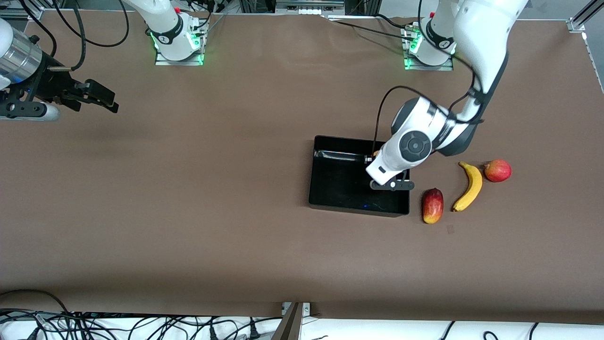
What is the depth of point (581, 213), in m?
1.064
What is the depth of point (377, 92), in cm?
121.5
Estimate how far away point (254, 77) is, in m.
1.240
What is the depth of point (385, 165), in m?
0.813
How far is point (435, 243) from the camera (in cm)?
102.8
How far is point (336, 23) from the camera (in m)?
1.288
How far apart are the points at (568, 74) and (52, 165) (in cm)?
202.8
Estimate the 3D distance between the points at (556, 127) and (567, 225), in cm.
37.3
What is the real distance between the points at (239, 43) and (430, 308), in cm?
121.8
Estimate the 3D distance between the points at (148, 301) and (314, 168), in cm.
68.8
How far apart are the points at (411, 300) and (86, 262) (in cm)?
106.0
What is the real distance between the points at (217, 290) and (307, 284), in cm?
28.9
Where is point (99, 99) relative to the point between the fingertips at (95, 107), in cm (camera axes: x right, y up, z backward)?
5.8, 0.1, 7.3
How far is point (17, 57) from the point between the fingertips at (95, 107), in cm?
21.6
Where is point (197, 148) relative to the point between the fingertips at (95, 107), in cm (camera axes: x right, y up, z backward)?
7.1, -6.1, -45.5
